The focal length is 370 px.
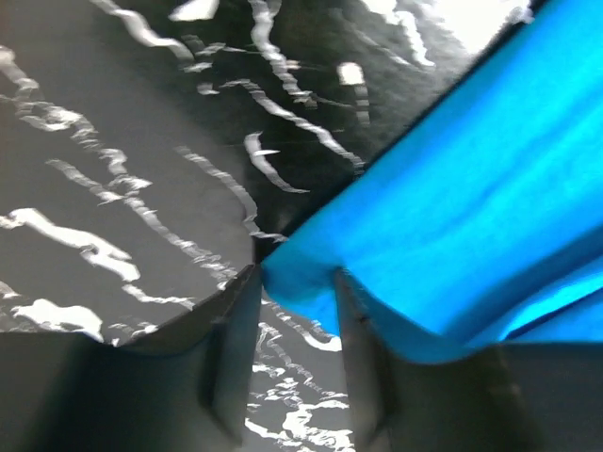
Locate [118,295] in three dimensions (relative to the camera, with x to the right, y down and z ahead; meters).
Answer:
(-0.085, 0.030, 0.168)

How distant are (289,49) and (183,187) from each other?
6.2 cm

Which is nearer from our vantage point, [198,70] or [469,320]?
[198,70]

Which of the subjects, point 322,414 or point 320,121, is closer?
point 320,121

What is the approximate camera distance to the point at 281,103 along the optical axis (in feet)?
0.382

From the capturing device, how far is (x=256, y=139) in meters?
0.124

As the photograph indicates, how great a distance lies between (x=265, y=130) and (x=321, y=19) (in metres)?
0.037

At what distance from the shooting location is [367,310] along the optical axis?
0.098 meters

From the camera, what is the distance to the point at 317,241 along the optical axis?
13.6cm

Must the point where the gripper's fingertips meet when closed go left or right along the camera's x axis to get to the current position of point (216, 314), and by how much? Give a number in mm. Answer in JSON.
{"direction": "left", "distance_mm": 20}

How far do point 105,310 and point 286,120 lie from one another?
0.419 feet

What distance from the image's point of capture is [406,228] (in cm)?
13.0

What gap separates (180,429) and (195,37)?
102 millimetres

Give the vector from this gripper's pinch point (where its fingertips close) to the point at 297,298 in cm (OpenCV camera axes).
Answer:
(0.0, 0.9, 0.2)

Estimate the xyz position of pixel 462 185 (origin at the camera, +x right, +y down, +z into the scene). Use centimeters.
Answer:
(5.2, -1.4, 12.1)

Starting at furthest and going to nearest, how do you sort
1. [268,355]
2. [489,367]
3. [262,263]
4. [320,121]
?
[268,355] → [262,263] → [320,121] → [489,367]

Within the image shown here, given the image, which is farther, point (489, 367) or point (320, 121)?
point (320, 121)

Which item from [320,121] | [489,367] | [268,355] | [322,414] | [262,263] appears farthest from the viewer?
[322,414]

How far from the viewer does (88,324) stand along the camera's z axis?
7.09 inches

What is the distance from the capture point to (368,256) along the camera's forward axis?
0.138m

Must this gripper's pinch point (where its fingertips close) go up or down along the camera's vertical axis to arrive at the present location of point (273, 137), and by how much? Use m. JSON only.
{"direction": "up", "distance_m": 0.050}

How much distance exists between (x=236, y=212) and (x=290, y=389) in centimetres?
11.6

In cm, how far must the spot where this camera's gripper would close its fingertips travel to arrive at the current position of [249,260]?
2.2

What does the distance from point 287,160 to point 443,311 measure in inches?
3.67

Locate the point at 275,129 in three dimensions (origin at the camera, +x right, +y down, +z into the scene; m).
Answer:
(-0.009, -0.033, 0.121)

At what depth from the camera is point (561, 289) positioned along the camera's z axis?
140mm

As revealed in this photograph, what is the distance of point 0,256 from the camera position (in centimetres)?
15.8
